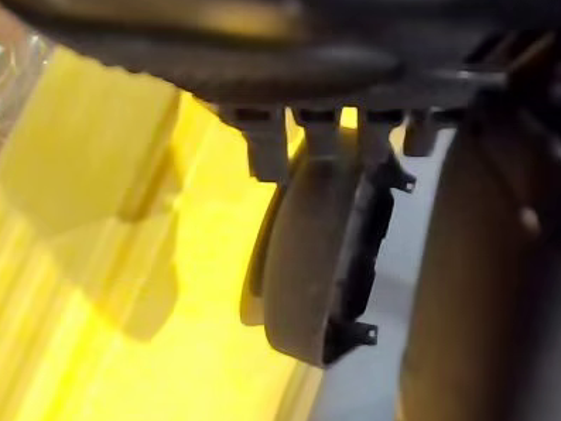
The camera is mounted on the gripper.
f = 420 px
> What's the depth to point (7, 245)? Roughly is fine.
12 centimeters
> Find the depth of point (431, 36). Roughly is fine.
5 centimeters
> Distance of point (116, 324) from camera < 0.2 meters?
yes
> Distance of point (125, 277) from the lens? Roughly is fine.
13 centimeters
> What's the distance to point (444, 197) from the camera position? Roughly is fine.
7 centimeters
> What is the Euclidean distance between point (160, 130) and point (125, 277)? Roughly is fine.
4 centimeters
